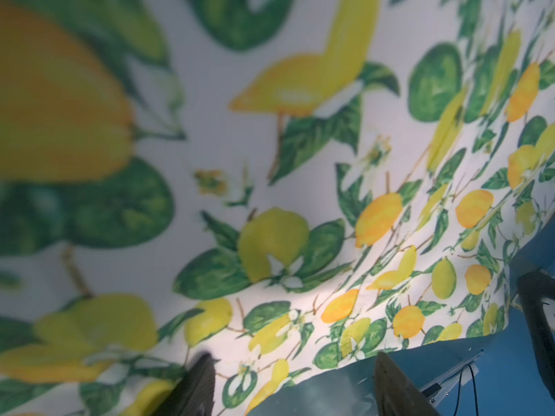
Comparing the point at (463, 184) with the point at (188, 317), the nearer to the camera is the point at (188, 317).
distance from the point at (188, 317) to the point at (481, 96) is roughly 129 millimeters
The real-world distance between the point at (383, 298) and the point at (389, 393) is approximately 61 millimeters.
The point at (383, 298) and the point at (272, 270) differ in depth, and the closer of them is the point at (272, 270).
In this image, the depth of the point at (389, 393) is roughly 71 millimeters.
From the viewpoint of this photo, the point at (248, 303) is 82 millimeters away.
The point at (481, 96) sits 85 millimeters from the camera.
